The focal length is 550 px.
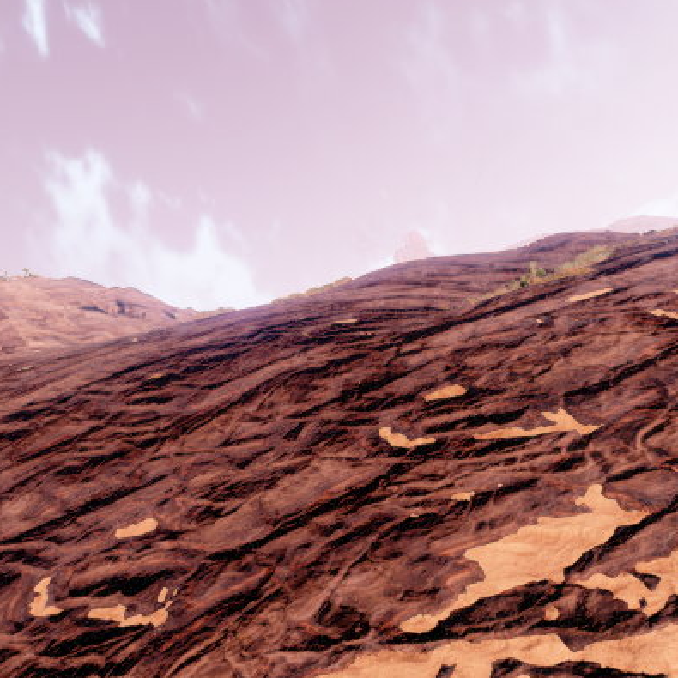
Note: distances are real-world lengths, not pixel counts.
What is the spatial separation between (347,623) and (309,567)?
670 millimetres

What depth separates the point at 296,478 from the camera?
4561 millimetres

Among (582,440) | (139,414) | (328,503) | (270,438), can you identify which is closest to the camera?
(582,440)

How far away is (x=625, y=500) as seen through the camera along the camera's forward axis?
2693mm

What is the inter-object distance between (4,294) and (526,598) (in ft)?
103

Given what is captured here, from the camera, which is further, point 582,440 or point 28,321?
point 28,321

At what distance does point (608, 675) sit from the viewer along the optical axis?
5.69ft

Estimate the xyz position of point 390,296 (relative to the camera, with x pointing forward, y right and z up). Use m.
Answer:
(10.94, 1.02, 0.78)

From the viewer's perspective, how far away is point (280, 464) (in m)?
4.92

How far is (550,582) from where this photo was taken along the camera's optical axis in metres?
2.32

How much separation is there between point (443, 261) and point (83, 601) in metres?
11.6

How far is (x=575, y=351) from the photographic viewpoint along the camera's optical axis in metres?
5.19

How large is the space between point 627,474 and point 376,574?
1494 millimetres

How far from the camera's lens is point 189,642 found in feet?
9.47

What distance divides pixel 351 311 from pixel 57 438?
16.2ft

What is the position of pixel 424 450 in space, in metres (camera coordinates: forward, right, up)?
(4.24, 0.68, -0.90)

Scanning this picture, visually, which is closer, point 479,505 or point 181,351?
point 479,505

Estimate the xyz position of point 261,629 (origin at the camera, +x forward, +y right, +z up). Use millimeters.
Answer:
(2785, -410, -1549)

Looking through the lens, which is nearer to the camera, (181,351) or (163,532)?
(163,532)

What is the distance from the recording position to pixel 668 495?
260 cm

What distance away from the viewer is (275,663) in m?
2.46

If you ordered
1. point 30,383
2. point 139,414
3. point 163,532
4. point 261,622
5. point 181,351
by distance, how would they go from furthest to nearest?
point 30,383 > point 181,351 > point 139,414 > point 163,532 > point 261,622

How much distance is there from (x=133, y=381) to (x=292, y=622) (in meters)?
6.45
